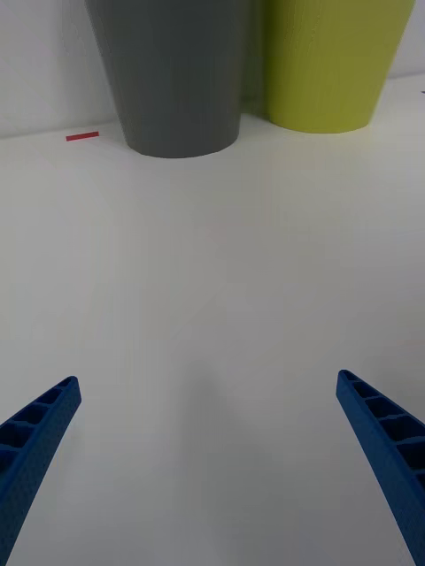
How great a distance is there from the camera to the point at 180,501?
0.524 feet

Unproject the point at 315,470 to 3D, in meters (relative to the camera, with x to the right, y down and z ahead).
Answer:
(0.050, 0.090, 0.167)

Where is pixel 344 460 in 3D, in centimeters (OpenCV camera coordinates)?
(6.6, 8.6, 16.9)

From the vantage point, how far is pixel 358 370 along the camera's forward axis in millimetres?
204

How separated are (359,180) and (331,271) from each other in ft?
0.511

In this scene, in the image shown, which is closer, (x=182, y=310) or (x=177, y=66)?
(x=182, y=310)

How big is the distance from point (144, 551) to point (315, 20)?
0.491m

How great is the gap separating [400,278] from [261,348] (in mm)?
125

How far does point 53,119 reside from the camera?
50.5cm

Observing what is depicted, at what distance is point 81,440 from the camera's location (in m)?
0.182

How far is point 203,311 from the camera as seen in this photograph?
243 mm

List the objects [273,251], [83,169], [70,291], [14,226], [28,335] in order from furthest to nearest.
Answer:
[83,169] > [14,226] > [273,251] > [70,291] > [28,335]

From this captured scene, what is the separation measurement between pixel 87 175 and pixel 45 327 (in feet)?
0.755

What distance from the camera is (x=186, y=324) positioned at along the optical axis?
23.6 cm

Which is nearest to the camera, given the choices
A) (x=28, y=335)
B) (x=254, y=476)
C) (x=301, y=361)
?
(x=254, y=476)

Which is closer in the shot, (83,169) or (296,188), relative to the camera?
(296,188)

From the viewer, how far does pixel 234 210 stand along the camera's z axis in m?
0.335

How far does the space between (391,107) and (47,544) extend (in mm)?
645

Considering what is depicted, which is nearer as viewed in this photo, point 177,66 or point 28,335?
point 28,335

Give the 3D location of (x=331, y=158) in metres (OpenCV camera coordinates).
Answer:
(0.143, -0.149, 0.410)

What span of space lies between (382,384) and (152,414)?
131 millimetres

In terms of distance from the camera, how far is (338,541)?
0.146 m

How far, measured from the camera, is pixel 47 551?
14.8 centimetres
